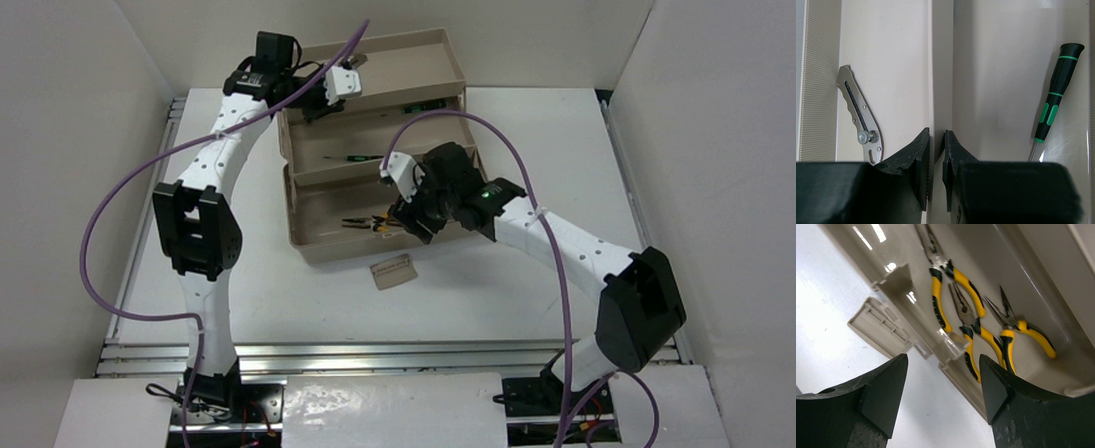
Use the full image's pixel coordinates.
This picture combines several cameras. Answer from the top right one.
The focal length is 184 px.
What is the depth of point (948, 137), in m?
0.123
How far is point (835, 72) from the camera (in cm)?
25.2
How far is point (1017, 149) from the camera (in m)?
0.208
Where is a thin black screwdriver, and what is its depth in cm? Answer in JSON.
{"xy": [1052, 100], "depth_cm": 18.0}
